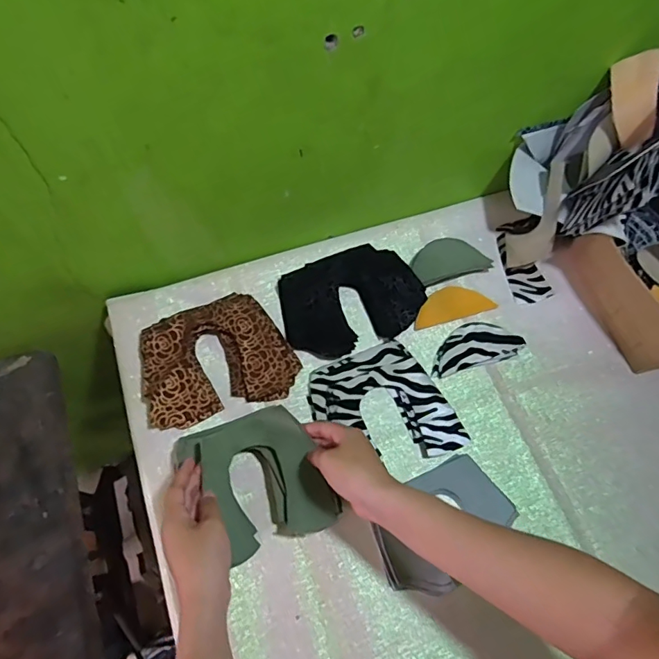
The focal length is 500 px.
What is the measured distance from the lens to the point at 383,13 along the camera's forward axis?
1.359 ft

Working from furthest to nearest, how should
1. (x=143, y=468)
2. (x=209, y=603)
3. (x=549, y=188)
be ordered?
1. (x=549, y=188)
2. (x=143, y=468)
3. (x=209, y=603)

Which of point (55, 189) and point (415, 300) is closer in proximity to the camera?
point (55, 189)

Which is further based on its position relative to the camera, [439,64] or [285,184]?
[285,184]

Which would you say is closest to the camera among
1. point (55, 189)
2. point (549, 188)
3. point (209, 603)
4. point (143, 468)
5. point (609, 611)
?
point (609, 611)

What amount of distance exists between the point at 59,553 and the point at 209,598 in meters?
0.237

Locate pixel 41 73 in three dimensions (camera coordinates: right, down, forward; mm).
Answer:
(-212, -188, 371)

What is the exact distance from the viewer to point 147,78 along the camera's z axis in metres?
0.399

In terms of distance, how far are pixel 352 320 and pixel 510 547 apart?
335mm

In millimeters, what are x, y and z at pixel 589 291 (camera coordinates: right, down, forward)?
(334, -48, 634)

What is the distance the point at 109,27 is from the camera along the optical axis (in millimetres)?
357

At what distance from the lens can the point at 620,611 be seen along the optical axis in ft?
1.100

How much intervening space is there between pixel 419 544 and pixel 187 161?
411mm

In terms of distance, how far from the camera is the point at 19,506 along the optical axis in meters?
0.541

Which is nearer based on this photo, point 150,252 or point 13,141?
point 13,141

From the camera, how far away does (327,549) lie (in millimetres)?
531

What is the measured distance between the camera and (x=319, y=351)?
24.23 inches

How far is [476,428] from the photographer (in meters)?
0.585

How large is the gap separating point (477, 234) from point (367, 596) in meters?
0.475

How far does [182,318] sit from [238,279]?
0.099 m

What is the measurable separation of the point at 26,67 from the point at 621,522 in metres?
0.705

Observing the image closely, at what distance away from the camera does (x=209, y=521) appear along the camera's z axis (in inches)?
17.12

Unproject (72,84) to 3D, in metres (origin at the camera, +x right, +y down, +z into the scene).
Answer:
(-0.197, -0.187, 0.385)
